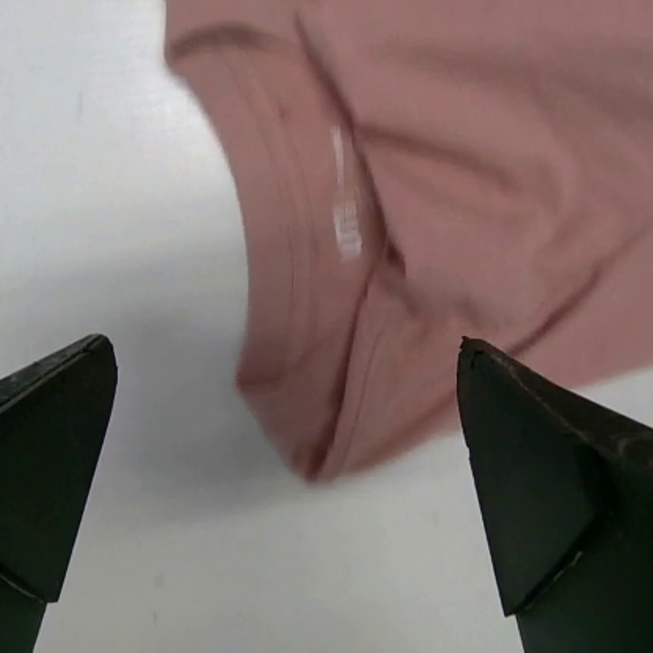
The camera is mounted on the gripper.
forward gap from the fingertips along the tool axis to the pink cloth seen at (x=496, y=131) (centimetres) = 13
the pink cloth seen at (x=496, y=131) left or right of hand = right
